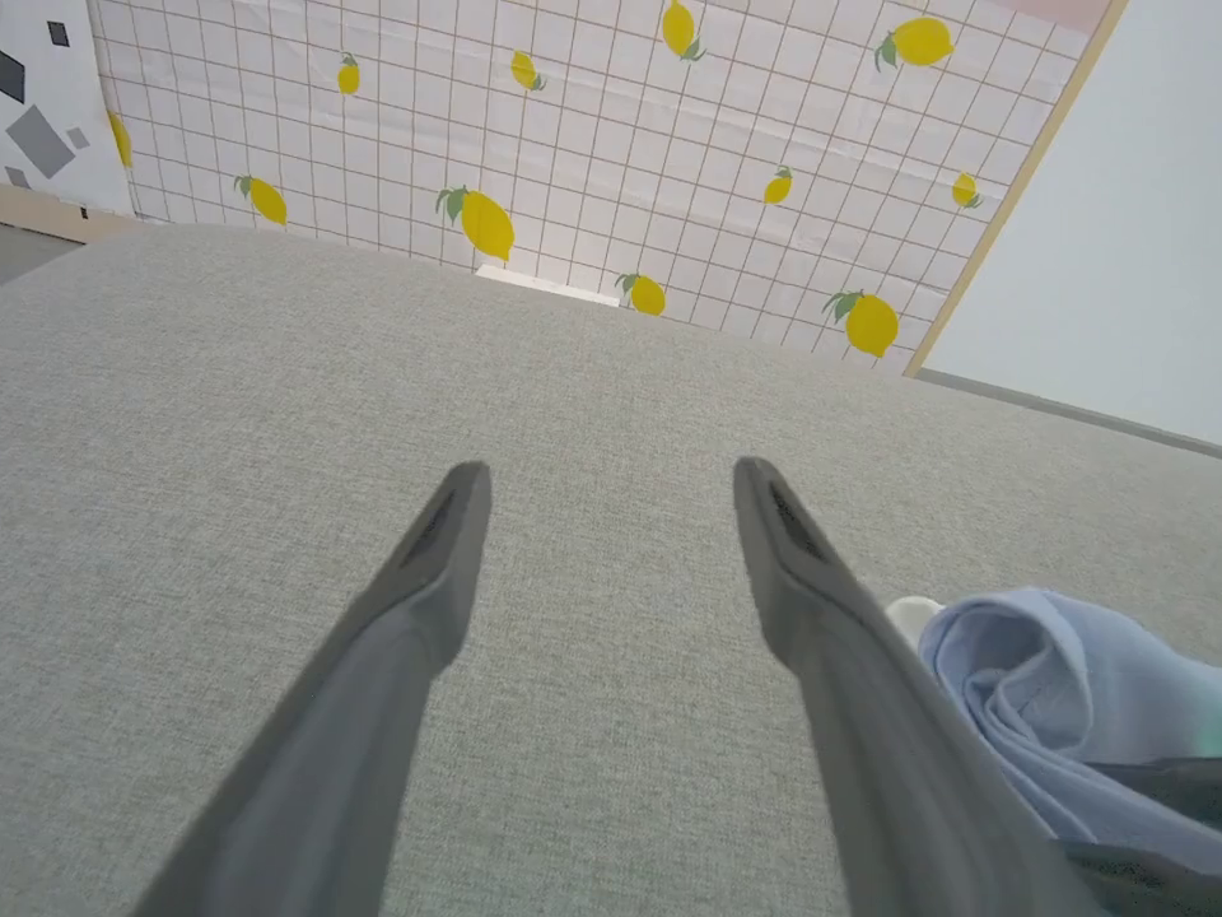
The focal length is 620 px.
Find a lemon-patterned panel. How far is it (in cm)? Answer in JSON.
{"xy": [542, 129], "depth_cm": 80.8}
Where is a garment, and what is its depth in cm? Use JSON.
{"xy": [1064, 675], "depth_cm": 19.7}
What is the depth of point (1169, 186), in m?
0.901
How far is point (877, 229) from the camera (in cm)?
82.8
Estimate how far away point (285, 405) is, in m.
0.274
